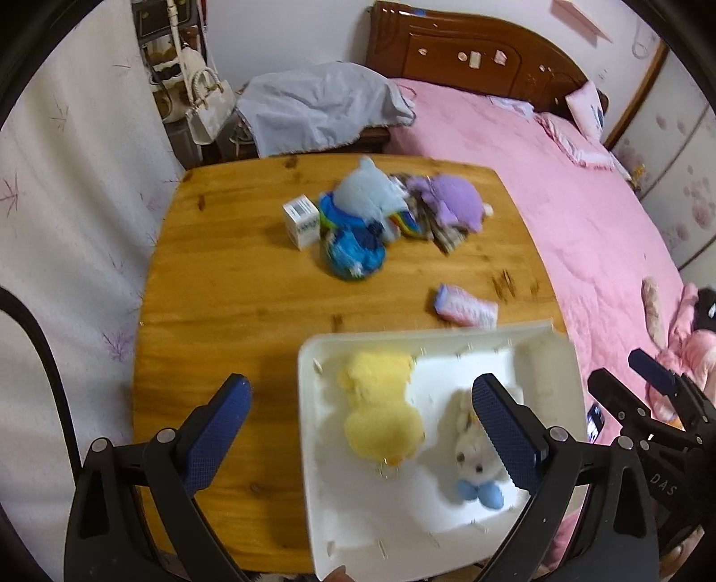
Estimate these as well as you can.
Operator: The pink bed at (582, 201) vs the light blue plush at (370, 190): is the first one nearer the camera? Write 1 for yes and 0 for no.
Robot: 0
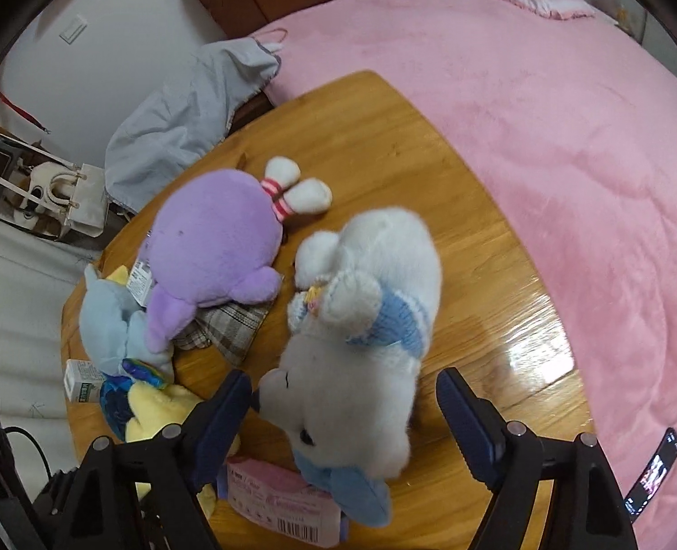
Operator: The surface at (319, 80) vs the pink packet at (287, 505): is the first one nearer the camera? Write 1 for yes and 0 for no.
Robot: 0
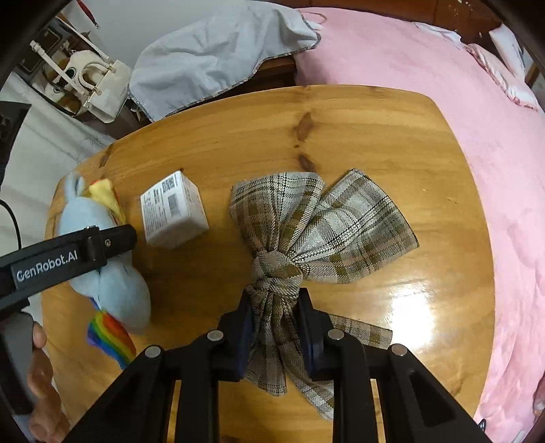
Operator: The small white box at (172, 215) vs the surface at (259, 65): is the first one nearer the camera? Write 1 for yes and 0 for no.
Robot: 1
